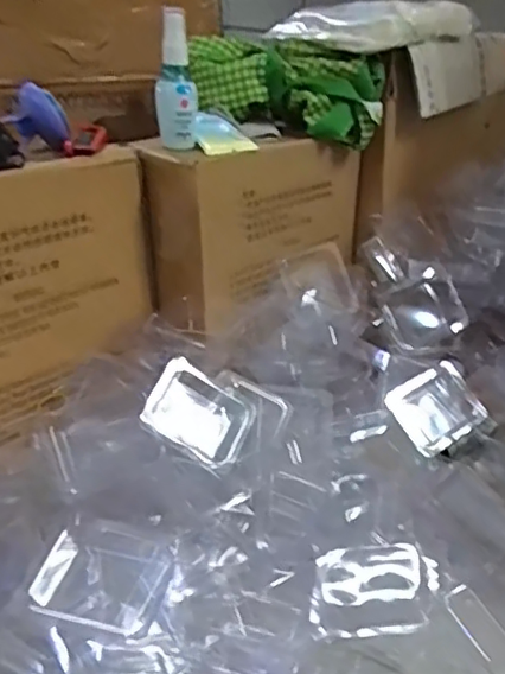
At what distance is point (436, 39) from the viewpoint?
0.84m

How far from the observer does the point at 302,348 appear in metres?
0.71

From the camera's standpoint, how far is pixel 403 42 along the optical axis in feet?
2.55

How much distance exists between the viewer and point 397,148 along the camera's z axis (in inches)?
33.21

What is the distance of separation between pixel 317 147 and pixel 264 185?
3.63 inches

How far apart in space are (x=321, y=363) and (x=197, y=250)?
0.561ft

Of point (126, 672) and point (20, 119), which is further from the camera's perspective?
point (20, 119)

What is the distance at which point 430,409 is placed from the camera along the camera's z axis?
0.69 m

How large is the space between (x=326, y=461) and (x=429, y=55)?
508mm

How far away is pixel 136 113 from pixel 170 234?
0.973 feet

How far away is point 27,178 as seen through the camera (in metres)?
0.63

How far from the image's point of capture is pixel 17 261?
632 millimetres

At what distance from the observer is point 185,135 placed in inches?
28.39

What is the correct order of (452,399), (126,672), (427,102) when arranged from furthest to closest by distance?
1. (427,102)
2. (452,399)
3. (126,672)

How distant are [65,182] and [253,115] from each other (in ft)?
0.91

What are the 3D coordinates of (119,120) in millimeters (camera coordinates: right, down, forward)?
(-169, -275, 929)

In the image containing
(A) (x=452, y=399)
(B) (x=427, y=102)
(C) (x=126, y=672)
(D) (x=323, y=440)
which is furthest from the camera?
(B) (x=427, y=102)

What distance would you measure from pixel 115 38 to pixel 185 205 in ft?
1.06

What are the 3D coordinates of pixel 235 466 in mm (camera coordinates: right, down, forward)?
(-15, 118, 612)

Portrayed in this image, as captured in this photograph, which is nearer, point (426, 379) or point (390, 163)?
point (426, 379)

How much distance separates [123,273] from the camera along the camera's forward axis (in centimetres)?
71.3

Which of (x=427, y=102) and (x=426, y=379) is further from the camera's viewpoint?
(x=427, y=102)

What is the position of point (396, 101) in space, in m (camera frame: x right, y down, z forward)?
(0.175, -0.281, 0.840)
